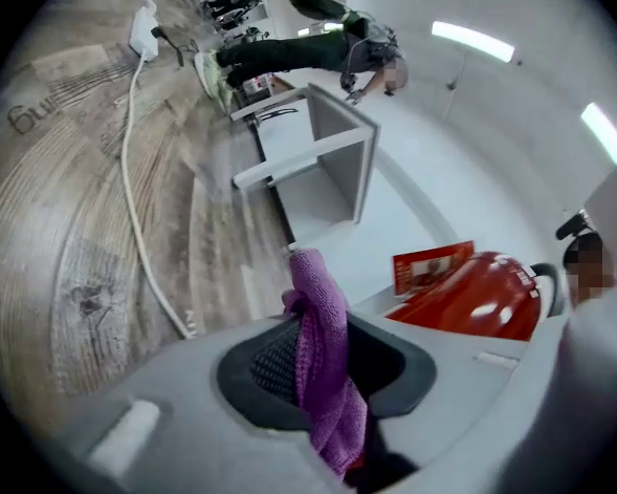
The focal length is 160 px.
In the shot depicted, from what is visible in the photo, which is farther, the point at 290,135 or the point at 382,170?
the point at 290,135

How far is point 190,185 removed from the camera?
1.055 feet

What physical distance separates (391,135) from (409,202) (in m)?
1.16

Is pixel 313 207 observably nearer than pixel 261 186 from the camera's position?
No

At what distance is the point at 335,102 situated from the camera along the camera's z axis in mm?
807

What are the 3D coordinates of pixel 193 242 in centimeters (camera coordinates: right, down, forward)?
(-24.0, -0.6, 29.4)

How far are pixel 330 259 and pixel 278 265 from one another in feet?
1.90

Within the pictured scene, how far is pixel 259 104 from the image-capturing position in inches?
38.94

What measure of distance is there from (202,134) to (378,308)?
1.50 meters

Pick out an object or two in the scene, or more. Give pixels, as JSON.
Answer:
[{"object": "purple microfibre cloth", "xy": [321, 307]}]

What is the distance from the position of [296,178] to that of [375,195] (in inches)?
37.83

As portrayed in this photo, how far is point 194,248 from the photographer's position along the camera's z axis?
29.5 cm

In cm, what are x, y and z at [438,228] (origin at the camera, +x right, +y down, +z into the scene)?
(125.1, -16.6, 124.6)

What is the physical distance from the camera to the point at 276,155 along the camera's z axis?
2086 millimetres

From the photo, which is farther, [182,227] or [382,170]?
[382,170]

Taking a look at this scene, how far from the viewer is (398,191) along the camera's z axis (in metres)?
1.59

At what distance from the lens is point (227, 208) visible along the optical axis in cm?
52.4

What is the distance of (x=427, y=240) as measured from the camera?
1.34m
